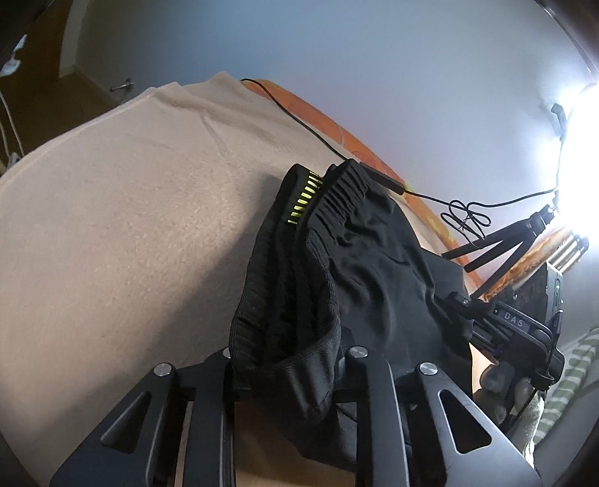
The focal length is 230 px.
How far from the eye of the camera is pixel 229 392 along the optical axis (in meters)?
0.064

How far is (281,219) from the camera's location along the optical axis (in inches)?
5.65

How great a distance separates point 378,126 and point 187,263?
0.347 metres

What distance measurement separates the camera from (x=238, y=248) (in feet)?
0.441

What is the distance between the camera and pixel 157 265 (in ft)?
0.342

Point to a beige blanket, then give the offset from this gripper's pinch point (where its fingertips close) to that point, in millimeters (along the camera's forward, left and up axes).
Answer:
(130, 224), offset (-25, 93, 49)

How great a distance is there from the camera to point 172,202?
0.412 feet

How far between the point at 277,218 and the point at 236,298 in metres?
0.055

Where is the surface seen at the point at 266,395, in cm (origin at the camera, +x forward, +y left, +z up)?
(6.5, 1.0, -4.8)

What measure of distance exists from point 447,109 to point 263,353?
1.280ft

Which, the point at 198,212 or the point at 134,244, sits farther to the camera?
the point at 198,212

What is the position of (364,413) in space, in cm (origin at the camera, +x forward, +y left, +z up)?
(5.3, -2.0, -4.7)

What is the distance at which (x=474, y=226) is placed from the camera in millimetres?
248

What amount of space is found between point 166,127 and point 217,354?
0.585 feet

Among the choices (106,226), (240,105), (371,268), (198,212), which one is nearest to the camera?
(106,226)

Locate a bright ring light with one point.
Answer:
(584,150)

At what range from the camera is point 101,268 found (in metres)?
0.086

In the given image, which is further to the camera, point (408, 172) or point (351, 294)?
point (408, 172)

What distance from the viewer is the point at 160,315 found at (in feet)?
0.308
